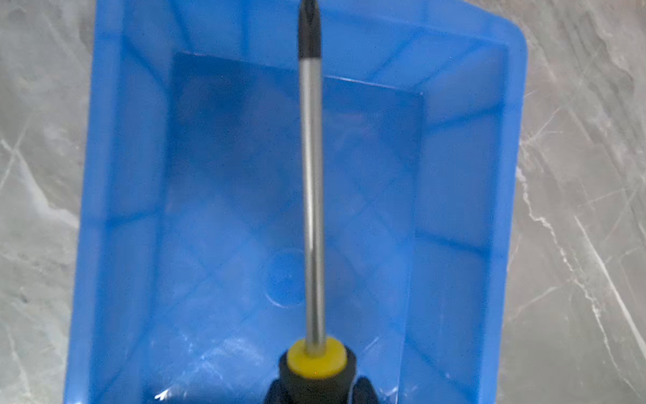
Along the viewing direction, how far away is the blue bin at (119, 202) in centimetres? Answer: 11
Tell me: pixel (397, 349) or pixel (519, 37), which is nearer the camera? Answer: pixel (519, 37)
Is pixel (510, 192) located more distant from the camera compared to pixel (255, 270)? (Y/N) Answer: N.
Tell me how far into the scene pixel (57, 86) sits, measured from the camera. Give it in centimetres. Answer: 15
